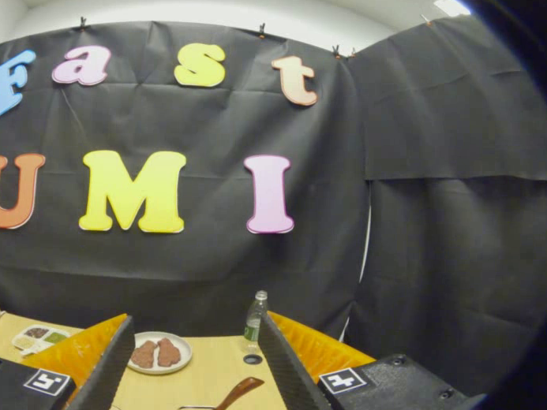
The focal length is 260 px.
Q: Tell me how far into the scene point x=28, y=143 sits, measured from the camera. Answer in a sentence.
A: Point x=28, y=143 appears at a camera distance of 537 millimeters.
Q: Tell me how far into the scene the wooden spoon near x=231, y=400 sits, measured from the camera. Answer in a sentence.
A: The wooden spoon near x=231, y=400 appears at a camera distance of 266 millimeters.
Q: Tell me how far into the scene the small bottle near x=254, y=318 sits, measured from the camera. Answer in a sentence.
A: The small bottle near x=254, y=318 appears at a camera distance of 618 millimeters.
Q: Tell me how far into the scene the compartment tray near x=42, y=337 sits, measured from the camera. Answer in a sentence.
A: The compartment tray near x=42, y=337 appears at a camera distance of 389 millimeters.
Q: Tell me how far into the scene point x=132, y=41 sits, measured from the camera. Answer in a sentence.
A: Point x=132, y=41 appears at a camera distance of 752 millimeters.
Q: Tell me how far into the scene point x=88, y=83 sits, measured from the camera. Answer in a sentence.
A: Point x=88, y=83 appears at a camera distance of 661 millimeters.
